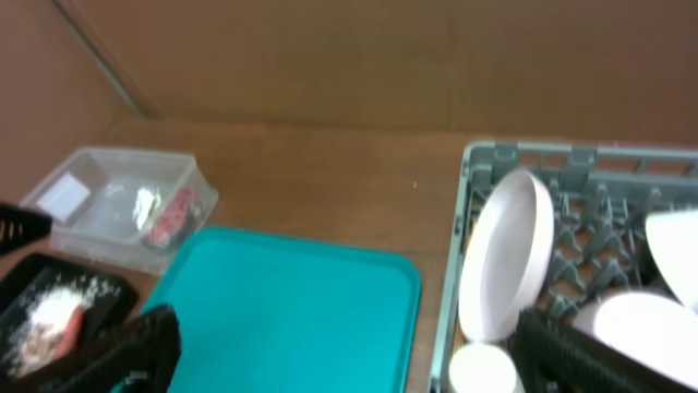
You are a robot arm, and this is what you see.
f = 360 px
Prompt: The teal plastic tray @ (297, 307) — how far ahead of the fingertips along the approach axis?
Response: approximately 32.3 centimeters

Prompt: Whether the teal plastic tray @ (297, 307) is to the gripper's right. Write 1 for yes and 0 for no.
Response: 0

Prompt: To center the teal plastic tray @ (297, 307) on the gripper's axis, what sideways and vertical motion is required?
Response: 7.2 centimeters to the left, 28.7 centimeters down

